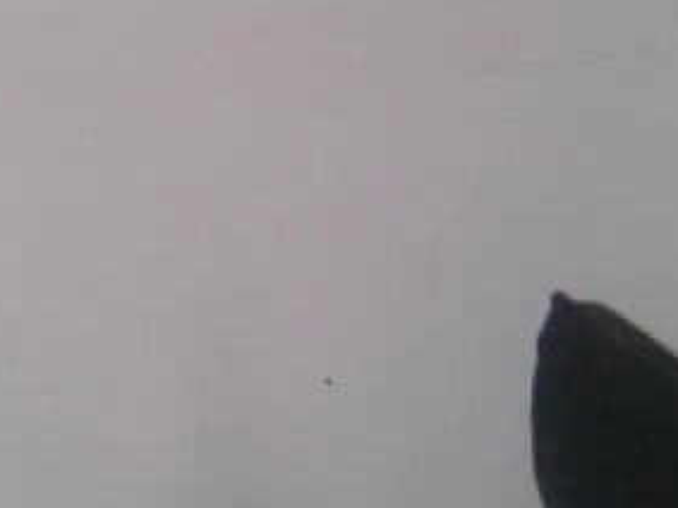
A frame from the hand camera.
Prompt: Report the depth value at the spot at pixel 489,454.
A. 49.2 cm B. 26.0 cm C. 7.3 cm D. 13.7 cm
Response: B

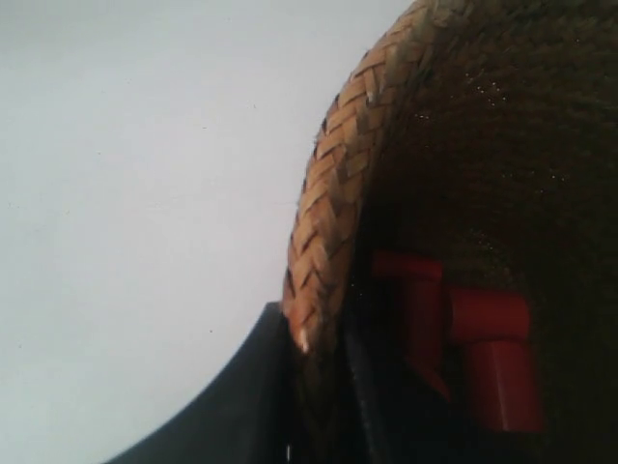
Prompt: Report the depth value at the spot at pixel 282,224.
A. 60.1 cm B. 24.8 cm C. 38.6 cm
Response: C

